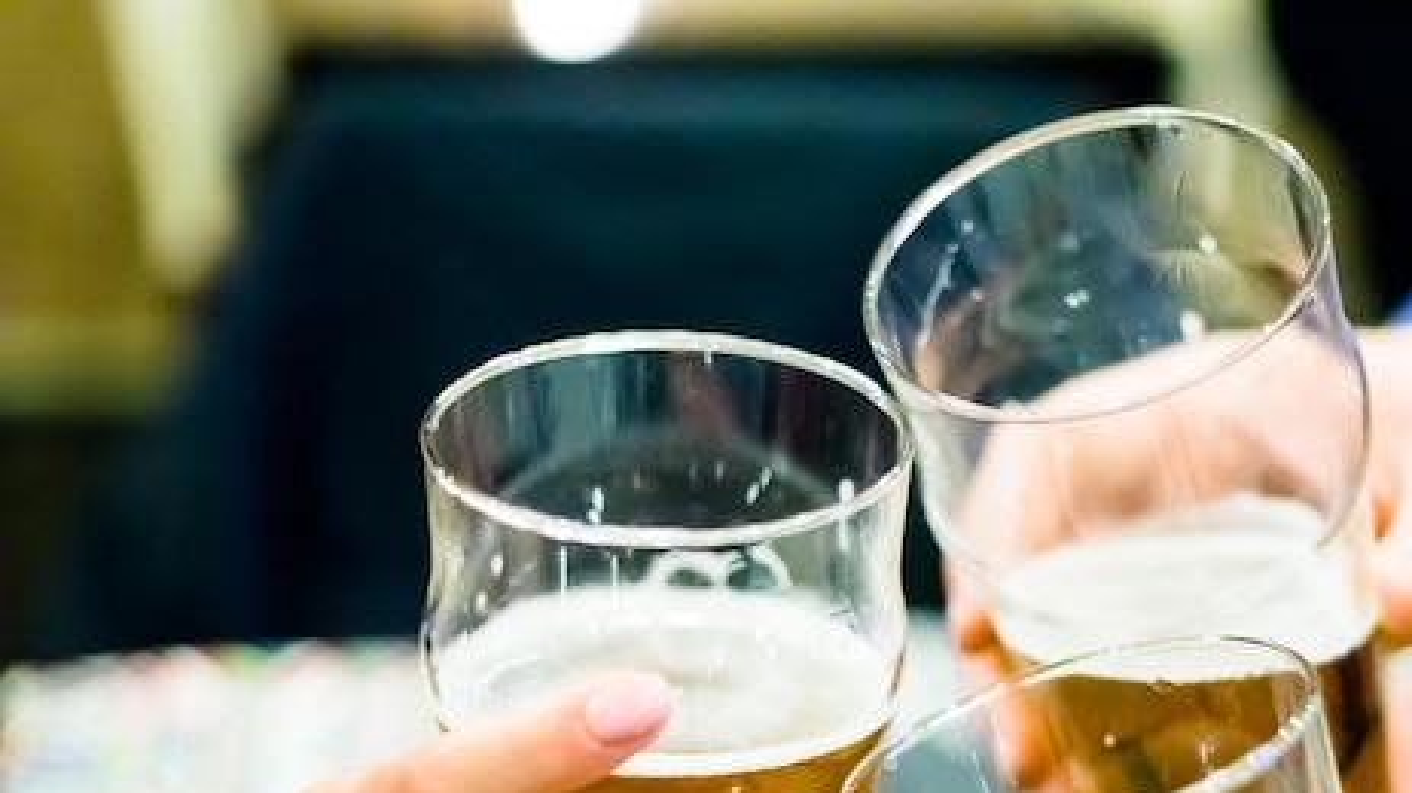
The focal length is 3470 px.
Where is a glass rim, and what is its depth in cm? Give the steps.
Pixel: (663, 532)
Edge pixels: (419, 440), (913, 440)
Size in pixels = 913 - 419 = 494 px
True size ≈ 9.4 cm
Distance from the camera = focal length · true size / size in pixels = 3470 · 9.4 / 494 = 66.0 cm
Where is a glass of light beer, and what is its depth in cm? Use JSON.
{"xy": [696, 596], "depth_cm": 67.8}
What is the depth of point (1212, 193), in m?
0.733
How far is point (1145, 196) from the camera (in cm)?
75.0
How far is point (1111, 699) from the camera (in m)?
0.653
